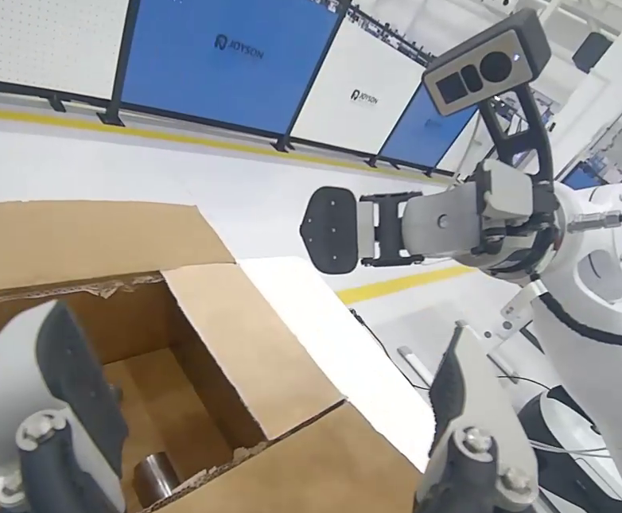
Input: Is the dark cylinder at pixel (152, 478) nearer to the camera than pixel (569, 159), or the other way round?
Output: The dark cylinder at pixel (152, 478)
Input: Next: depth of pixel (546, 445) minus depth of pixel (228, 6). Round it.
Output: -3 ft
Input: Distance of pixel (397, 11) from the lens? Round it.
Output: 19 ft
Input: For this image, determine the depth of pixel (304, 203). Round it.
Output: 9 ft
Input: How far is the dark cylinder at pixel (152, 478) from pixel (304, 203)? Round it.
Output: 8 ft
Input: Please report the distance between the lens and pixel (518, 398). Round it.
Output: 7 ft
